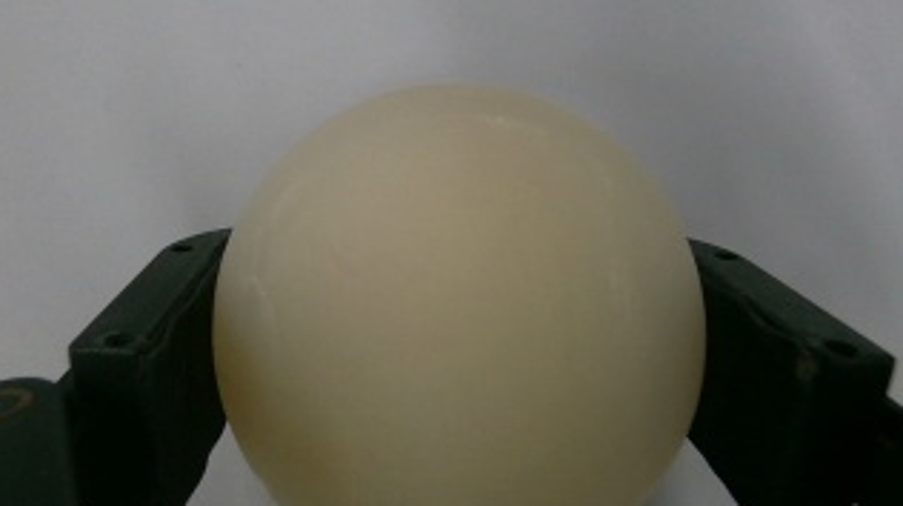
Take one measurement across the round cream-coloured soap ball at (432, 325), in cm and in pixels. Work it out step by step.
Real span ≈ 6.1 cm
Opposite edges: (215, 325), (701, 325)
Span in the image = 701 - 215 = 486 px
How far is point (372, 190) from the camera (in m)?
0.072
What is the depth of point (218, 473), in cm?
11.5
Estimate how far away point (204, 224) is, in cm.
11.4
